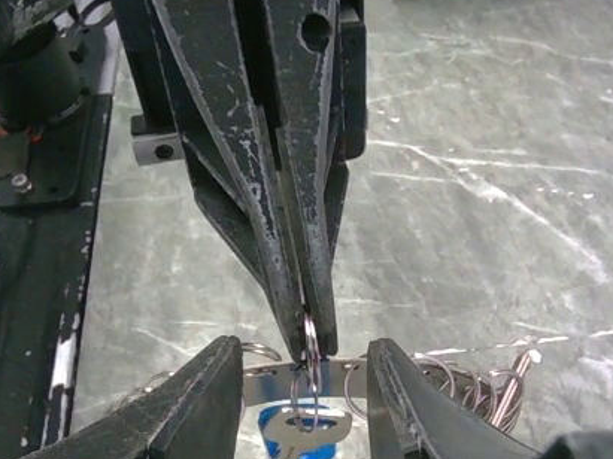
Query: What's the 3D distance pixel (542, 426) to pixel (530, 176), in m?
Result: It's about 0.178 meters.
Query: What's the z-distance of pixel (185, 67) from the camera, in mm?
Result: About 163 millimeters.
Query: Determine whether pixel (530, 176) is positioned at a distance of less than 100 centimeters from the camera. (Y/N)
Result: Y
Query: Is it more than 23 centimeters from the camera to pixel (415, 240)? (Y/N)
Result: Y
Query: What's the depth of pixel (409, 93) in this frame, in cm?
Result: The depth is 49.5 centimeters.
